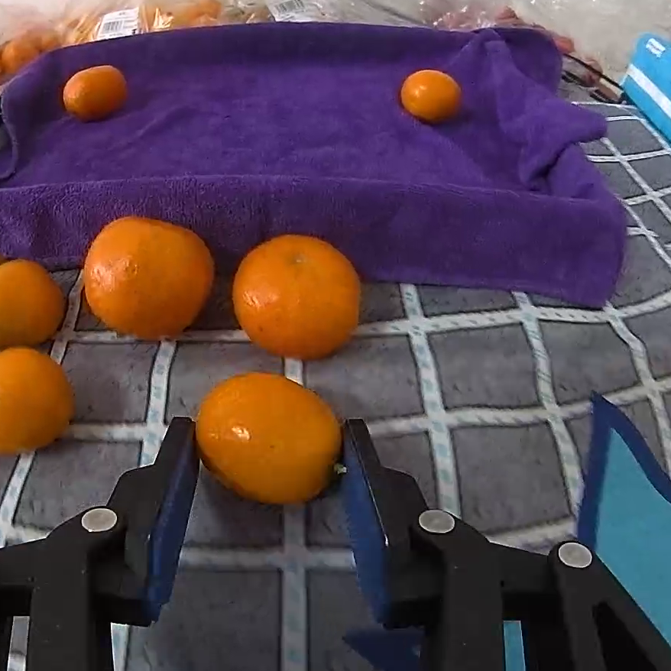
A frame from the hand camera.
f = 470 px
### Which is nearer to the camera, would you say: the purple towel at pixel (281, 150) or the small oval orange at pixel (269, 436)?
the small oval orange

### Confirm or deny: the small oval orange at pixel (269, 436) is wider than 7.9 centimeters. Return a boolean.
false

